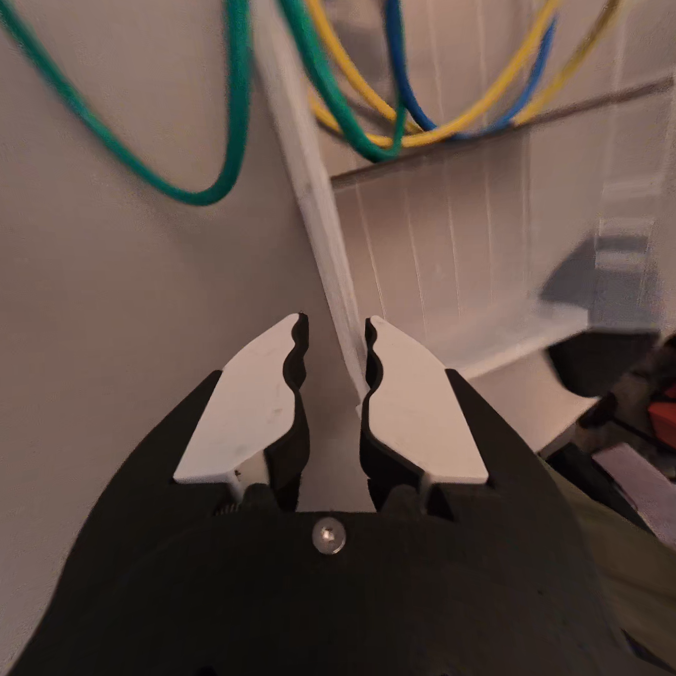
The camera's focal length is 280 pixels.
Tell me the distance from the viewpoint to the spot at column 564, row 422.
Somewhere near 35.4 centimetres.
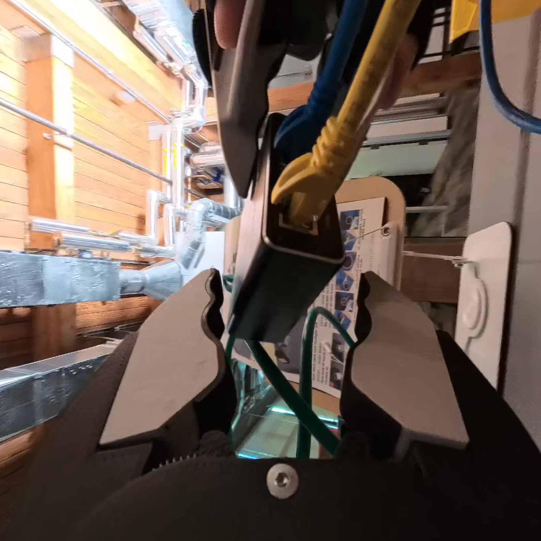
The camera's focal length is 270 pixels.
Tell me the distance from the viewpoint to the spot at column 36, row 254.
Somewhere near 179.9 centimetres.
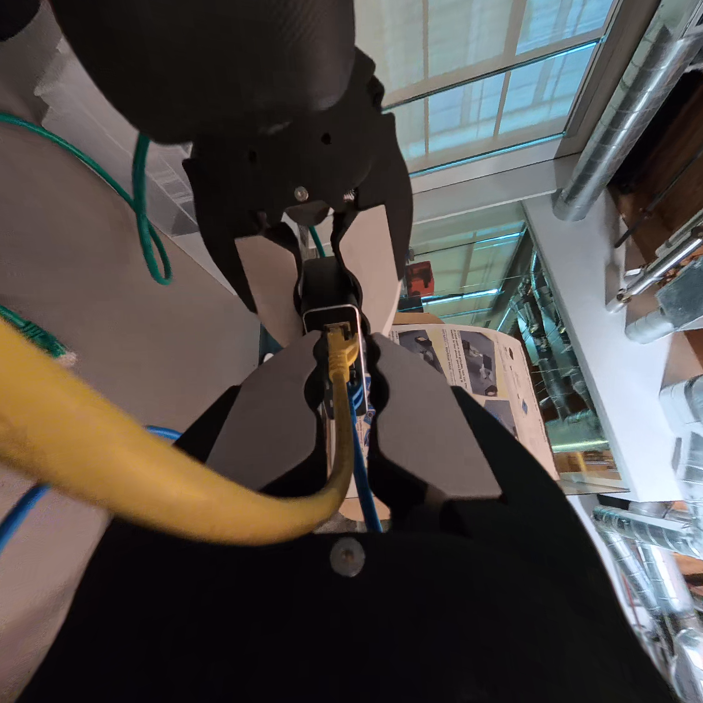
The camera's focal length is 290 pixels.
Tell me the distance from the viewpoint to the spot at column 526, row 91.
Somewhere near 261.3 centimetres.
